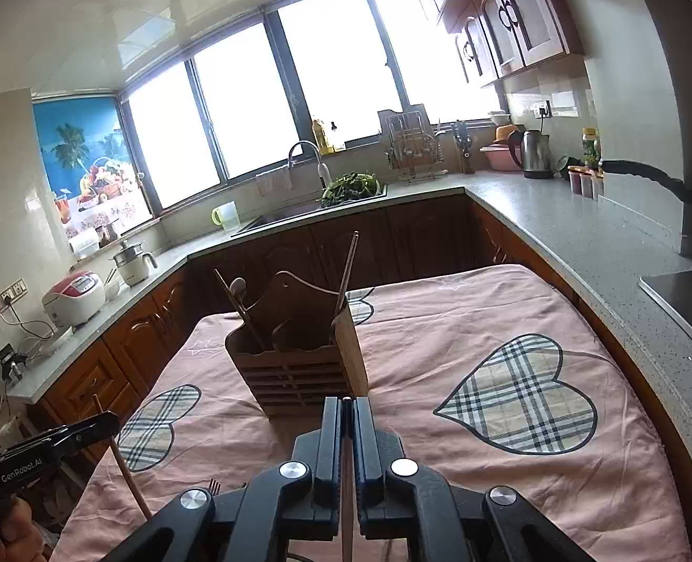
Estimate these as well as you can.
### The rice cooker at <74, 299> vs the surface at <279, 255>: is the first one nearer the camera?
yes

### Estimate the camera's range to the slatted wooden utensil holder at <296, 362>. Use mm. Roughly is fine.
356 mm

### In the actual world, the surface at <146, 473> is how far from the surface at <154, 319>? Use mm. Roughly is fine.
1114 mm

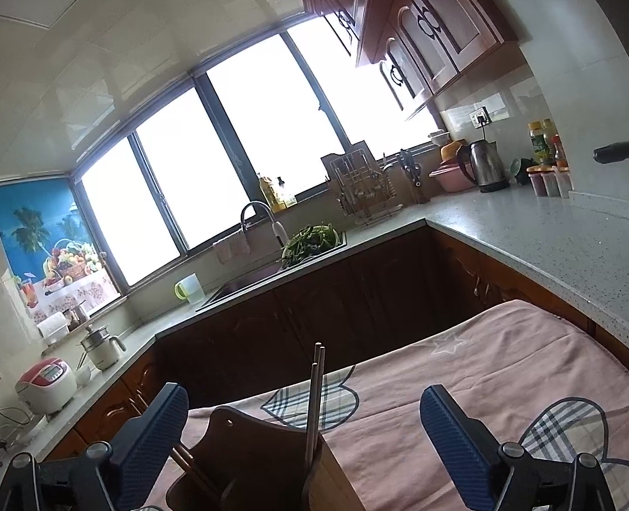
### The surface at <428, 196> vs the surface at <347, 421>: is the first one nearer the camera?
no

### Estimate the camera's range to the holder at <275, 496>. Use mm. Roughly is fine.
191 mm

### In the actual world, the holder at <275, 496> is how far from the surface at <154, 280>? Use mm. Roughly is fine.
2096 mm

